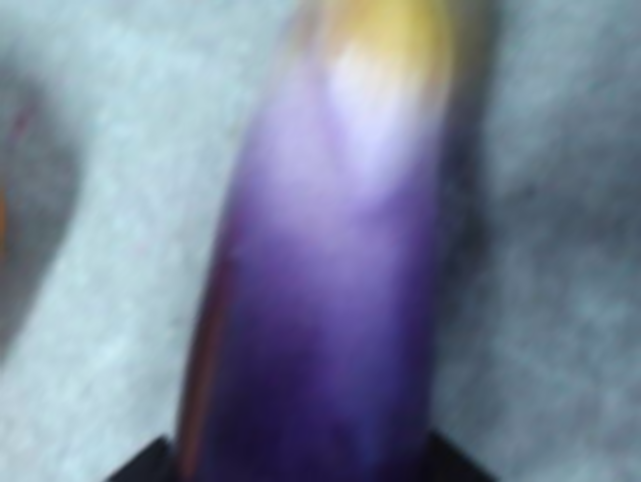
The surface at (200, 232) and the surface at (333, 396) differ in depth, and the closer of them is the surface at (333, 396).
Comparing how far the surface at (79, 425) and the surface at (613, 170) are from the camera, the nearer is the surface at (613, 170).
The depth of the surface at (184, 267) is 138mm.
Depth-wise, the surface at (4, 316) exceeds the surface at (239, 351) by 55mm.
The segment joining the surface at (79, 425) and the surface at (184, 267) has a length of 38mm.
